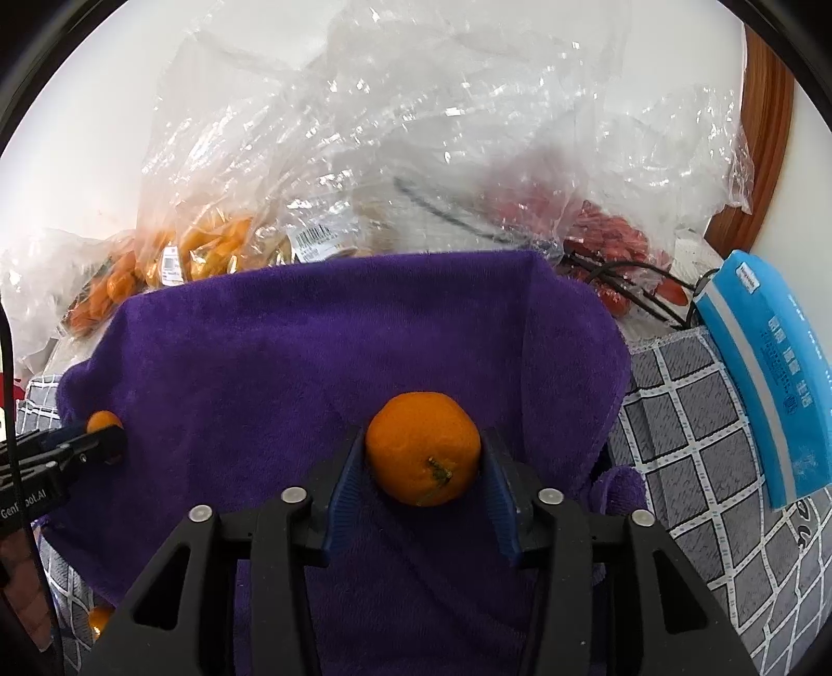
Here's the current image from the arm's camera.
Query: Width of the rounder mandarin located at (x=423, y=455) please.
Result: 1.5 inches
Query: Tell me the distance between the camera and the rounder mandarin located at (x=423, y=455).
Result: 3.6 inches
